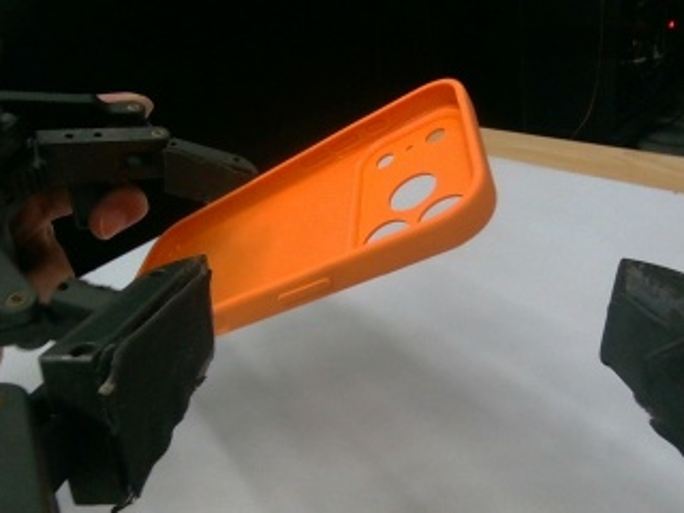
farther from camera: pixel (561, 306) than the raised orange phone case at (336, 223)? Yes
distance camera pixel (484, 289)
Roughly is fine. Around 32 centimeters
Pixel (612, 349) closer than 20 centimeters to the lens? Yes
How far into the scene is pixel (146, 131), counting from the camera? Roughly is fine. Around 20 centimeters
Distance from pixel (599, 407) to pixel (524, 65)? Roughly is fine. Around 141 centimeters
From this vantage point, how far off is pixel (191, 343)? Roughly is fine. Around 8 centimeters
